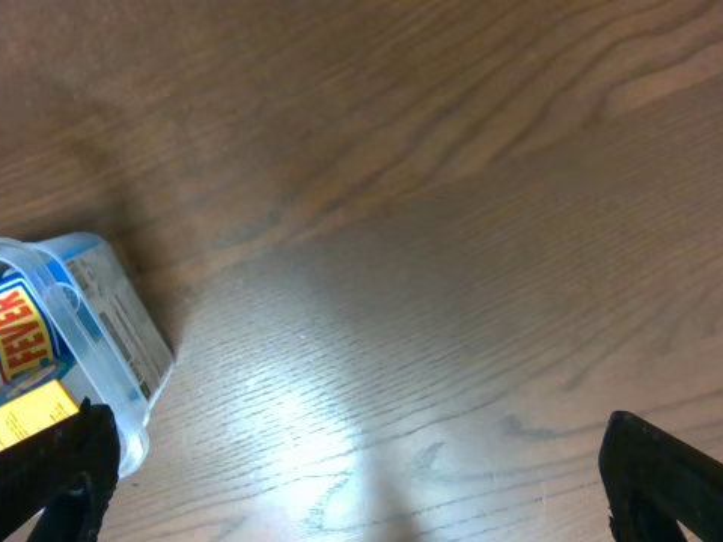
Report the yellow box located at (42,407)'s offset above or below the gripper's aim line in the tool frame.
Down: 0.10 meters.
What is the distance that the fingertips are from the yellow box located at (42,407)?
~0.22 meters.
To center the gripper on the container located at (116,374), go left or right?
Left.
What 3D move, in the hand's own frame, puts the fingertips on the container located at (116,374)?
Left: 0.13 meters, down: 0.09 meters, forward: 0.14 meters.
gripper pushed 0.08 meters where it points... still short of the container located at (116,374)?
Yes.
